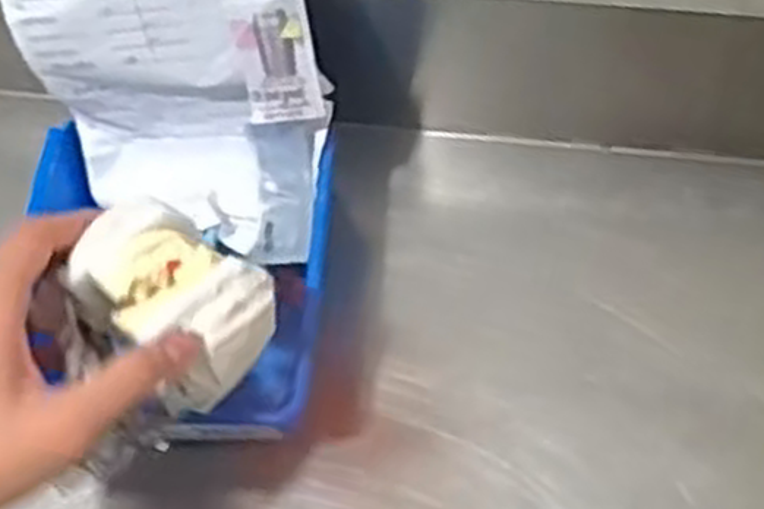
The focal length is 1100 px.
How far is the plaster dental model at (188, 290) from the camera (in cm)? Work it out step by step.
Edges: (90, 224), (249, 372)
Actual size ≈ 9.6 cm
Size in pixels = √((249 − 90)² + (372 − 224)²) = 217 px
Distance from the camera = focal length × actual size ÷ size in pixels = 1100 × 9.6 ÷ 217 = 48.7 cm
